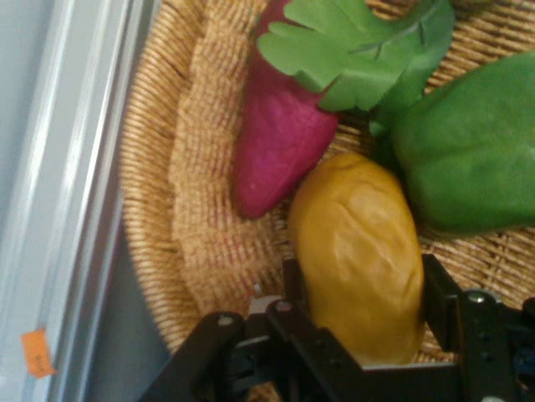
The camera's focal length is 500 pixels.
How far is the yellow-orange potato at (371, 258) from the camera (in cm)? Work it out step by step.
Real size ≈ 4.1 cm
Endpoints: (303, 277), (420, 245)
Size in the image = sqrt((420 - 303)^2 + (277 - 245)^2) = 121 px
Distance from the camera = focal length * real size / size in the image = 500 * 4.1 / 121 = 16.9 cm
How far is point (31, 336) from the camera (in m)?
0.36
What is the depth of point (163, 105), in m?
0.21
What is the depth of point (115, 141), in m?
0.37
